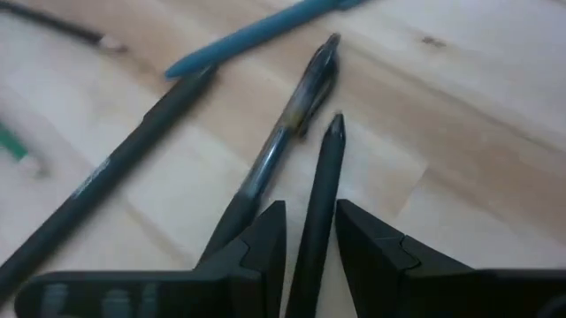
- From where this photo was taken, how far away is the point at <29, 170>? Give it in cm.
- 13.1 centimetres
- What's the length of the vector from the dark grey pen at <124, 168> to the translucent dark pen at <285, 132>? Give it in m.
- 0.071 metres
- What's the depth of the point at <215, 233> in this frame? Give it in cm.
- 10.8 centimetres
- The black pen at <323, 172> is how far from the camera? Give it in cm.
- 11.4 centimetres
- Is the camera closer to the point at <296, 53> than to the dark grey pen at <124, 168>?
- nope
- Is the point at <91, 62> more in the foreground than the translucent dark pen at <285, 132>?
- nope
